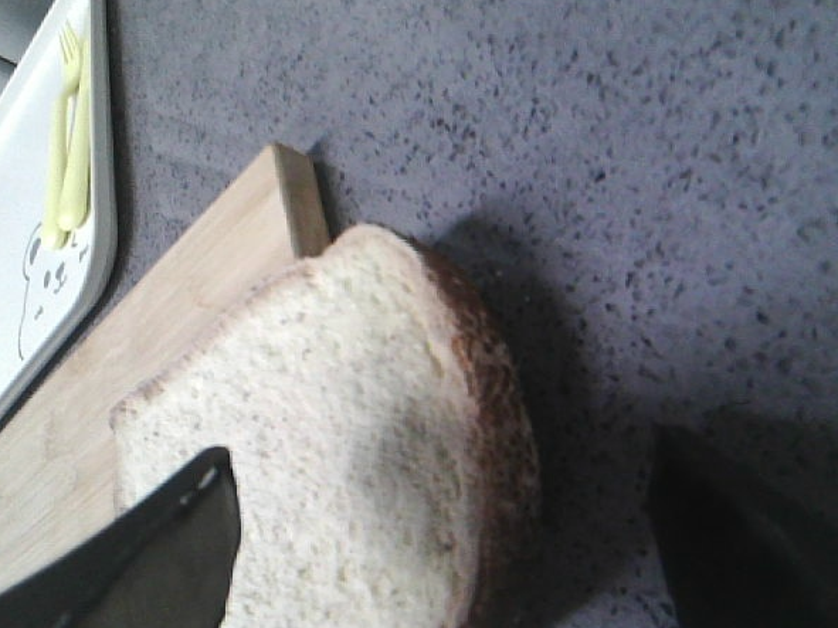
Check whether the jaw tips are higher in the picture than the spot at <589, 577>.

Yes.

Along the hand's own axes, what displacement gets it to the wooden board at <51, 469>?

Left 16.5 cm, down 10.0 cm, forward 15.1 cm.

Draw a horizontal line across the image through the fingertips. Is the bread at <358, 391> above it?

Yes.

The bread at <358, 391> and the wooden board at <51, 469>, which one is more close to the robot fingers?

The bread.

